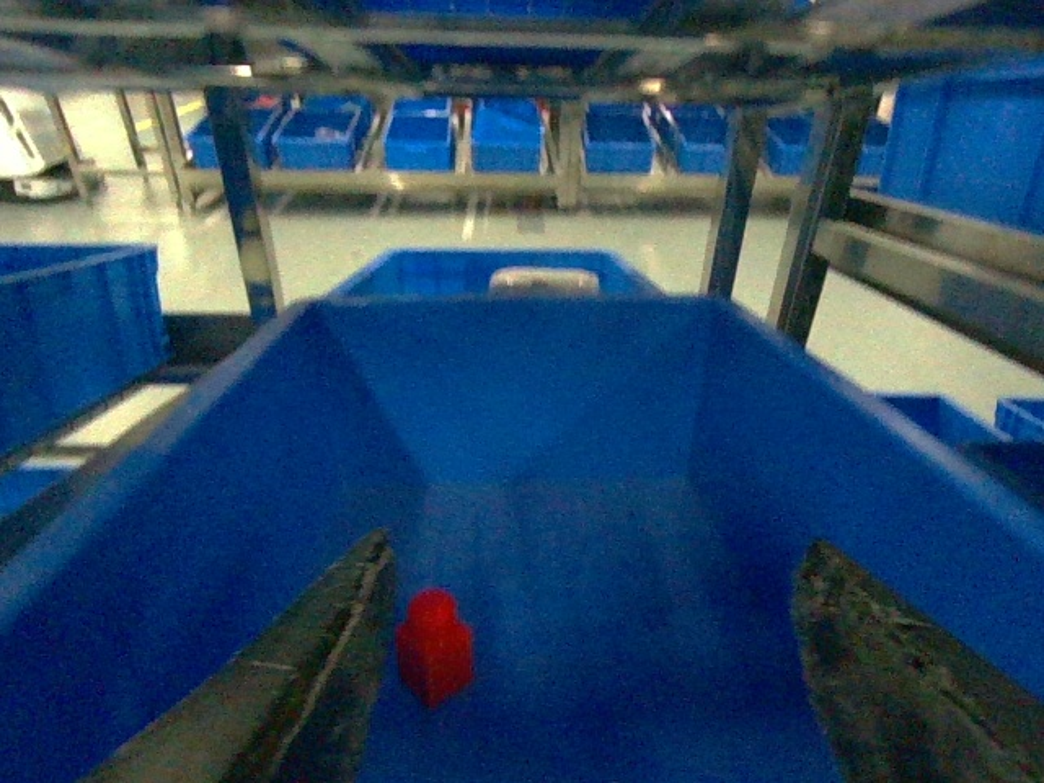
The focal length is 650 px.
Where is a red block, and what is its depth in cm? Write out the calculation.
Pixel: (433, 640)
Opposite edges: (434, 589), (434, 707)
Size in the image = 707 − 589 = 118 px
Real size ≈ 6.4 cm
Depth = focal length × real size ÷ size in the image = 650 × 6.4 ÷ 118 = 35.3 cm
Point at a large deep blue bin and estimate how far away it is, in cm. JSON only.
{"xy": [643, 550], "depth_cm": 50.0}
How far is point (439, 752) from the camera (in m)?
0.337
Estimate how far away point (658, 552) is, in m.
0.498
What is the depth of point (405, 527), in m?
0.517
